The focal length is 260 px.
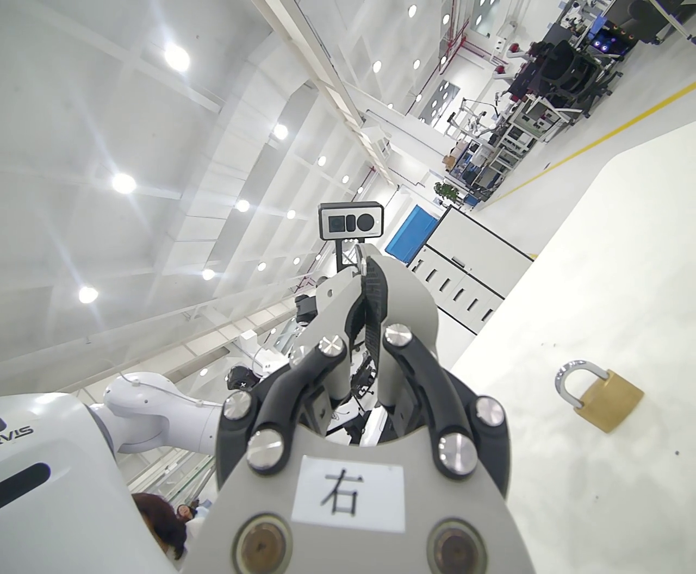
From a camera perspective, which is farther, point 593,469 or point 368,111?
point 368,111

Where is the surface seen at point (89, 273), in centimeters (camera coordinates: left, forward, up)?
(290.9, 260.5, 2.0)

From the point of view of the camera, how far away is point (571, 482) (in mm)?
198

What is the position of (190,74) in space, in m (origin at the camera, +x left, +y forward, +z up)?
(1.566, 2.288, 1.917)

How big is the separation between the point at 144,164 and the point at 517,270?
3627 mm

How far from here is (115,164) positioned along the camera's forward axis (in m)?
2.23

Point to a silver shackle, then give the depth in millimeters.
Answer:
(561, 381), 202 millimeters

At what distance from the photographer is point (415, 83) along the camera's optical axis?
5713 millimetres

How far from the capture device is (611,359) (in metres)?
0.24

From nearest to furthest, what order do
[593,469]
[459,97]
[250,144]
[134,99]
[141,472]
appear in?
[593,469]
[134,99]
[250,144]
[141,472]
[459,97]

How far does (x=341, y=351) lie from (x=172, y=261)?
404.6 cm

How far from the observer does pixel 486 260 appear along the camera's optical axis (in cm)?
212.6

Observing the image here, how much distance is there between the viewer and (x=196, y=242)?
3452 millimetres

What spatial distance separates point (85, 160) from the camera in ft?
6.59

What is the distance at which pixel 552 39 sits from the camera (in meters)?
3.42

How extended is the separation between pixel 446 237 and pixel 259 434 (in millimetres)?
2308

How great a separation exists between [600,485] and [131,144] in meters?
3.38

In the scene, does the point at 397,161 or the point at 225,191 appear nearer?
the point at 225,191
